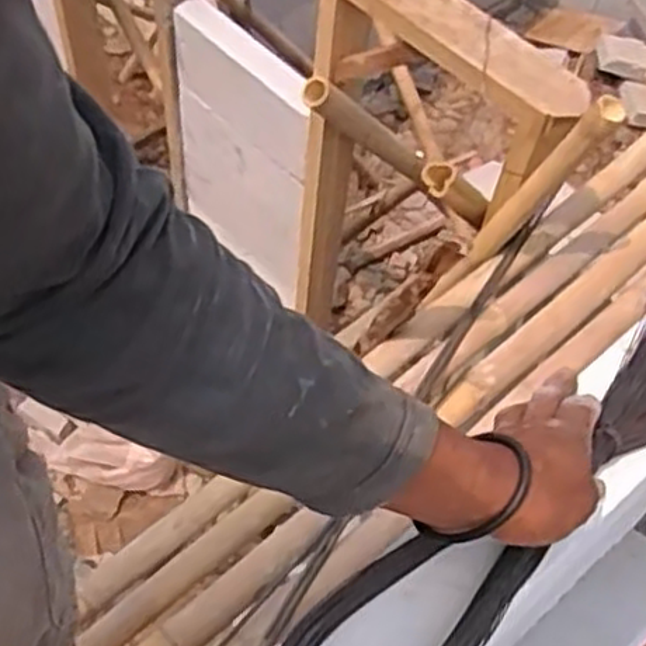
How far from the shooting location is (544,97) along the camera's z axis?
4.973ft

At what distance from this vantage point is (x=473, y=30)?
5.232 feet

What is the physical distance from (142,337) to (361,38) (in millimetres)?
1566

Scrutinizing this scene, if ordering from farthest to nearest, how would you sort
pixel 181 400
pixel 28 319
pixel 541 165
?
pixel 541 165
pixel 181 400
pixel 28 319

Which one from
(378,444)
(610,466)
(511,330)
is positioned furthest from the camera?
(511,330)

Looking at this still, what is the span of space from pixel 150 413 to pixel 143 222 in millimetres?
83

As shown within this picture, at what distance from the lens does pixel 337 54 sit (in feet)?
6.078

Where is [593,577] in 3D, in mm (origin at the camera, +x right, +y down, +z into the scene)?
(723, 687, 2398)

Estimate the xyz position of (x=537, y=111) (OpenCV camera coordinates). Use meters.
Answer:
(0.337, -0.328, 1.507)

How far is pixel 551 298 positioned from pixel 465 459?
1382mm

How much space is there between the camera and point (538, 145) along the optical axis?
1.501 metres

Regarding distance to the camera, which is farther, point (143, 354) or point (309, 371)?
point (309, 371)

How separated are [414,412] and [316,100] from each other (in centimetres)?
148.2

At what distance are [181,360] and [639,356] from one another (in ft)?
1.140

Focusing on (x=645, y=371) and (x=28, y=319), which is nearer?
(x=28, y=319)

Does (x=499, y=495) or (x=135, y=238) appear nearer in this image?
(x=135, y=238)

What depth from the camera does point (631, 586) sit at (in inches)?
92.03

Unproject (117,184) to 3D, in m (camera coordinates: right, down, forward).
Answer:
(-0.072, -0.047, 0.321)

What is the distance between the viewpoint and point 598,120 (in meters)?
1.396

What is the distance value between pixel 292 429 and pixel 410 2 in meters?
1.389

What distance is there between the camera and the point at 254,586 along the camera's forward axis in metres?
1.285

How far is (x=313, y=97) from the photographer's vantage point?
5.992 ft

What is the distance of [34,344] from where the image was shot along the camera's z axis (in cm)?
32.1
